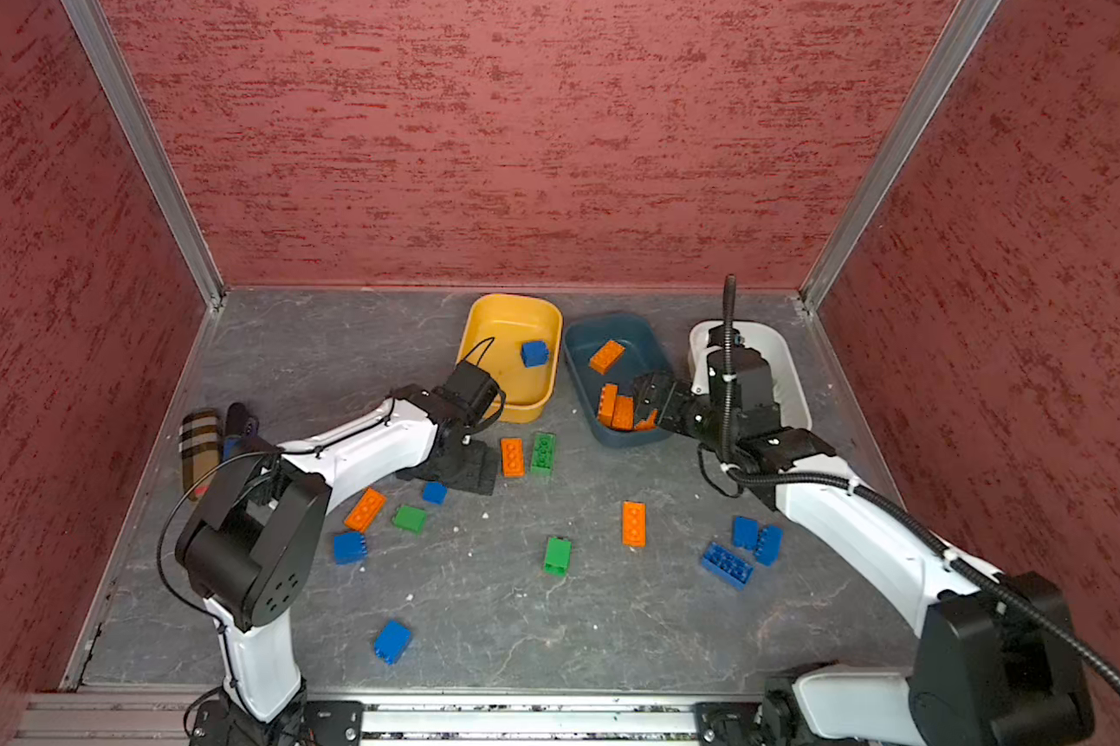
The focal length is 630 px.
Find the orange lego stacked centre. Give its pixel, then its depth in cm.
(609, 391), 104.8 cm
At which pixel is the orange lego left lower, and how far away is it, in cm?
(366, 510), 93.9 cm
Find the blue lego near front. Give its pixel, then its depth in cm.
(392, 638), 83.3 cm
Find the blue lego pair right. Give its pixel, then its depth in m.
(765, 542), 0.897 m
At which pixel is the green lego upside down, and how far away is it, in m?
(545, 444), 1.003 m
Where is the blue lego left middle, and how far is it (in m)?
(349, 547), 0.889 m
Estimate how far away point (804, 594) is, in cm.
87.6
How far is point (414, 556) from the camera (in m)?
0.903
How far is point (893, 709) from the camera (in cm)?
52.3
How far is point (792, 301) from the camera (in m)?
1.245
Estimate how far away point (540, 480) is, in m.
0.980
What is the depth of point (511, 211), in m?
1.121
